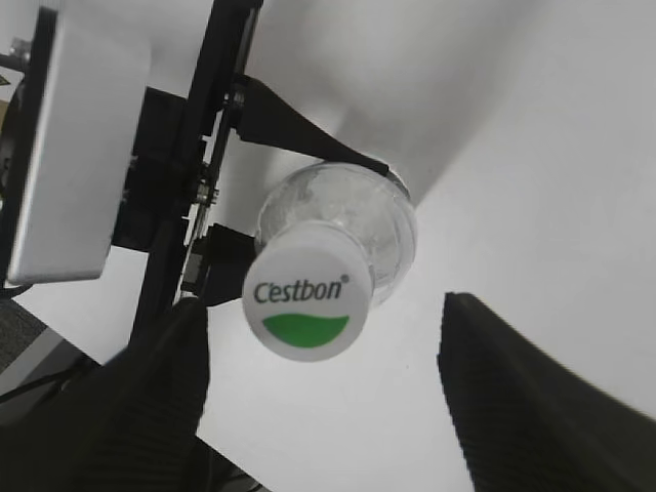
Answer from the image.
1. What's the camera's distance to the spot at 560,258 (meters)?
That's 0.285 meters.
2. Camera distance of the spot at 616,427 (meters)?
I'd estimate 0.068 meters.
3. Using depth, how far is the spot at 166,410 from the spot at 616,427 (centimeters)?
About 7.3 centimeters.
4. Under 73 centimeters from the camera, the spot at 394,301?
Yes.
